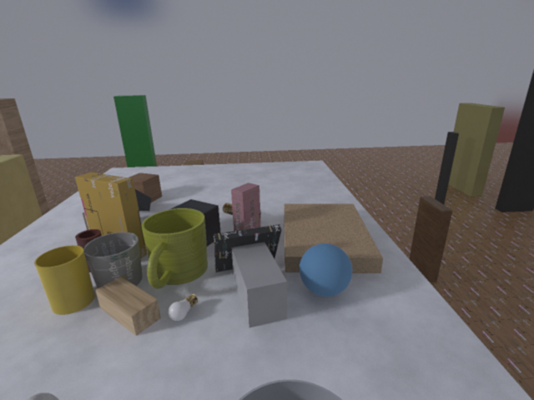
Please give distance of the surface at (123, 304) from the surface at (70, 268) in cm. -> 7.2
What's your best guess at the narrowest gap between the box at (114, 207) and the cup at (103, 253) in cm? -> 1.0
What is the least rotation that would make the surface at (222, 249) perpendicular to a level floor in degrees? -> 27
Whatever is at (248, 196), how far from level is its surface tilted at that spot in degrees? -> 89
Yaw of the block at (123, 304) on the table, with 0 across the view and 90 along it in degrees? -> 36
